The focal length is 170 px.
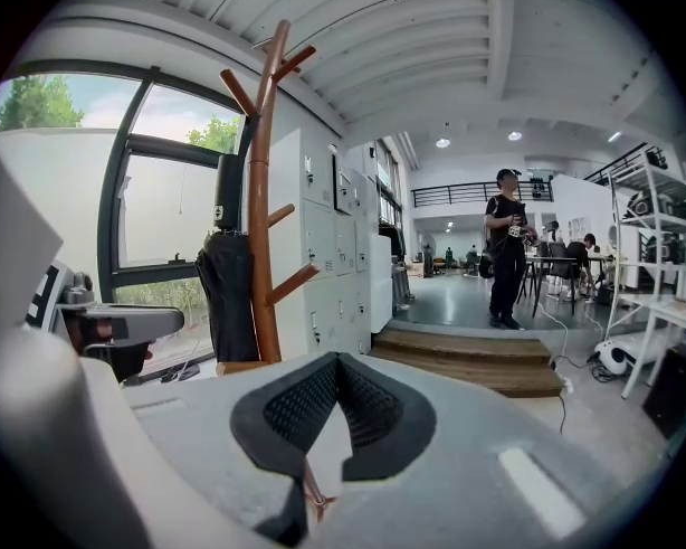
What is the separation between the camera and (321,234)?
96.8cm

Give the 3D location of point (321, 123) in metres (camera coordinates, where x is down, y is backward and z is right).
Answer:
(-1.753, -1.558, -0.250)

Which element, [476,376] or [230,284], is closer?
[230,284]

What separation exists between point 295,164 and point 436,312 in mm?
2268

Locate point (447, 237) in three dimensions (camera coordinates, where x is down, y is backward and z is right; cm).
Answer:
(-126.2, -522.9, 360.7)

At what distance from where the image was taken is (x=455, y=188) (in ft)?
15.84

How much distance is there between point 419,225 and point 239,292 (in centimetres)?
649.7

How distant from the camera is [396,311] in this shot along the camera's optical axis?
2181 mm

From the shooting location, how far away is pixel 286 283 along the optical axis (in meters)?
0.21

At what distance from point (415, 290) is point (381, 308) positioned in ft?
6.33

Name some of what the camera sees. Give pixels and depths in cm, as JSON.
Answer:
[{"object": "pole", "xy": [260, 211], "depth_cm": 20.8}, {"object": "umbrella", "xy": [228, 290], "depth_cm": 17.4}]

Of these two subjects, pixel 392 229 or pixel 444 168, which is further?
pixel 444 168

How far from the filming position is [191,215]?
2.916 feet

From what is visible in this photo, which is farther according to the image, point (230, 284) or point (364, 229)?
point (364, 229)

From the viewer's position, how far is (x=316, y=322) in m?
0.95

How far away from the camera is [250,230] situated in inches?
8.11

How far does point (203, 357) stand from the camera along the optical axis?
948mm

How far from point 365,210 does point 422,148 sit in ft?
20.00
